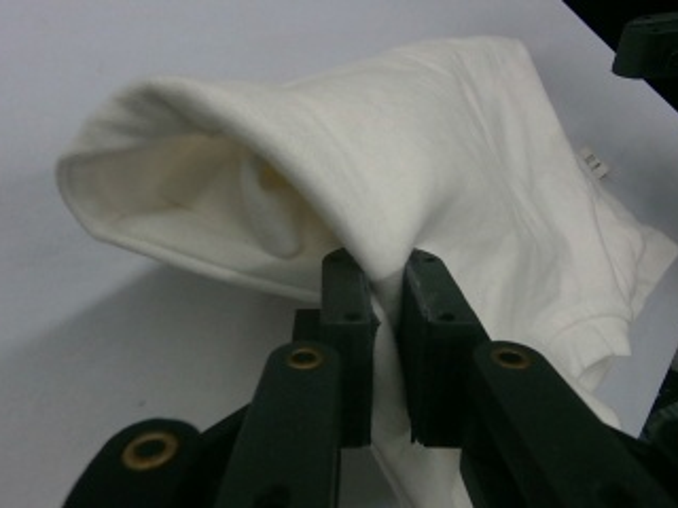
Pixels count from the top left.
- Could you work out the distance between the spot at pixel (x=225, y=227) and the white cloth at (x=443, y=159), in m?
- It's about 0.077 m.
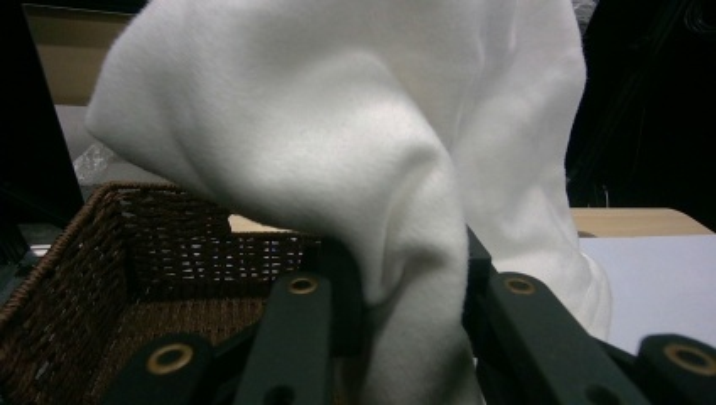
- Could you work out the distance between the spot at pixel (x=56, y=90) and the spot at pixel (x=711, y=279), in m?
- It's about 1.919 m.
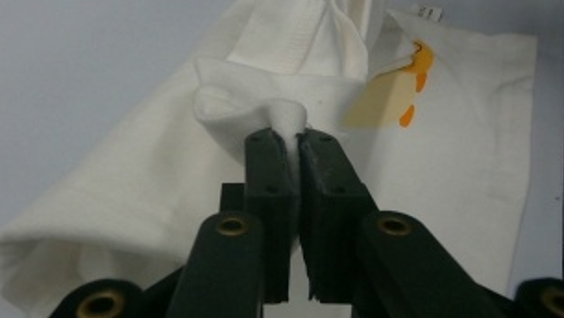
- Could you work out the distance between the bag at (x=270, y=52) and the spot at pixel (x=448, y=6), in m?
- It's about 0.196 m.
